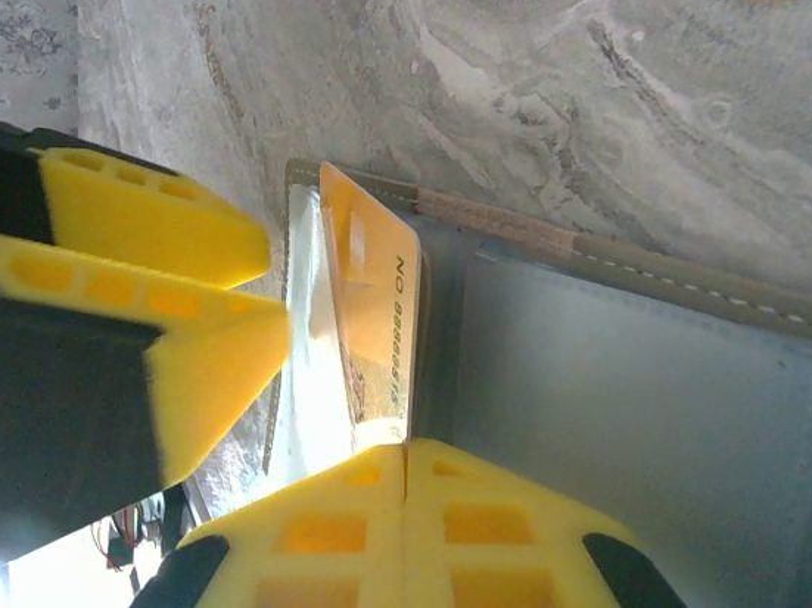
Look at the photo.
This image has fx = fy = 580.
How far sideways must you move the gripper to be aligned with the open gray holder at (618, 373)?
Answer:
Looks like 3.1cm to the right.
